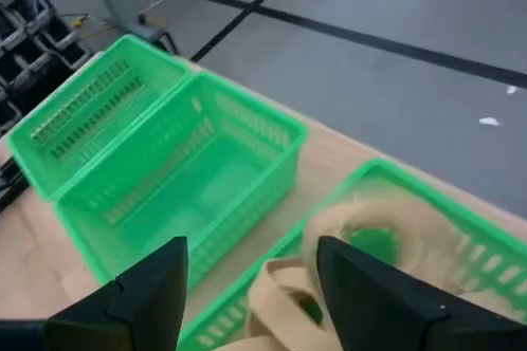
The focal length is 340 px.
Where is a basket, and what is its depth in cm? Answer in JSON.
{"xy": [130, 75], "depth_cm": 33.9}
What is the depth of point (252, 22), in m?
1.94
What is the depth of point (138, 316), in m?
0.06
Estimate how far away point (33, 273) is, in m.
0.49
